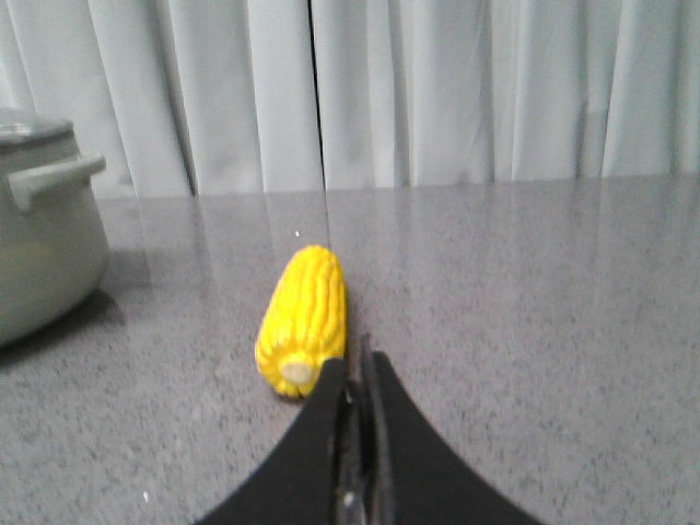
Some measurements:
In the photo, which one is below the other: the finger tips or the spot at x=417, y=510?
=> the spot at x=417, y=510
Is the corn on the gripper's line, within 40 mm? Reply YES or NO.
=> NO
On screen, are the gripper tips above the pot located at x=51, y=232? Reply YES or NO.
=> NO
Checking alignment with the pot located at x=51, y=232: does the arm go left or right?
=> left
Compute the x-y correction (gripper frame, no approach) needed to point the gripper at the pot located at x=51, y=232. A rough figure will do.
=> left: 212 mm, then down: 51 mm
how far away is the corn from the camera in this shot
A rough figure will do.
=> 304 mm
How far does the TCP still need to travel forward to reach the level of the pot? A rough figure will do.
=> 262 mm
